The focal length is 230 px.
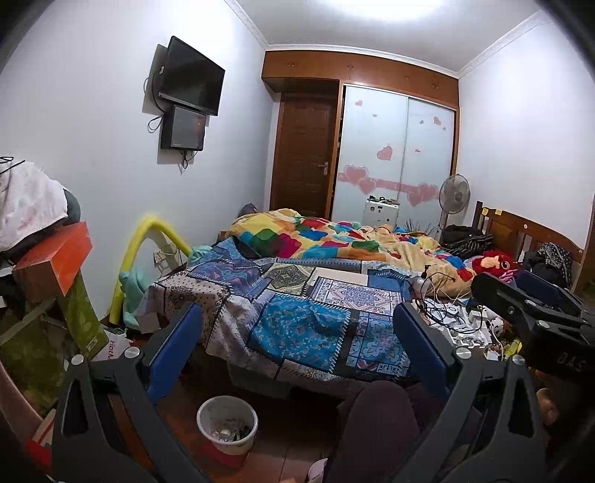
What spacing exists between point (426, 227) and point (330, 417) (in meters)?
2.425

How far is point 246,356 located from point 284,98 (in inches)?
130.69

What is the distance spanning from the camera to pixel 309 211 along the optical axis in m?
3.261

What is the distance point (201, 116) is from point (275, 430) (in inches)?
72.00

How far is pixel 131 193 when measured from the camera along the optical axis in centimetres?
99.5

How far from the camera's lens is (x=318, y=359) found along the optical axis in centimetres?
55.1

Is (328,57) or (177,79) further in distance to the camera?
(328,57)

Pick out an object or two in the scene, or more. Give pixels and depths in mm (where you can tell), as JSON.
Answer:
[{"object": "orange box", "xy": [56, 260]}, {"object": "yellow foam tube", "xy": [131, 249], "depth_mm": 1018}, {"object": "patchwork quilt", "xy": [309, 308], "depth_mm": 643}, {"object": "white trash bin", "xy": [228, 424], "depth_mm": 569}]

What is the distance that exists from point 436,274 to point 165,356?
3.622 feet

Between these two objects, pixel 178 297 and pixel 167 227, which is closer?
pixel 178 297

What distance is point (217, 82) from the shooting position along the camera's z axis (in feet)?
4.479

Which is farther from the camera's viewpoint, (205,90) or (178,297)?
(205,90)

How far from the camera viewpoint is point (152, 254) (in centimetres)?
124.2

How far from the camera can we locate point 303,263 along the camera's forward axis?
40.93 inches

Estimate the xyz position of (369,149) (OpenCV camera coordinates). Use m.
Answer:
(0.809, -1.012, 2.343)

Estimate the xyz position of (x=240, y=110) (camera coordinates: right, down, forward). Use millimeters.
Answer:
(-593, -1335, 2051)

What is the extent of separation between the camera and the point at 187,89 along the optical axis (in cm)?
110.0

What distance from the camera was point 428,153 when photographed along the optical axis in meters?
2.224
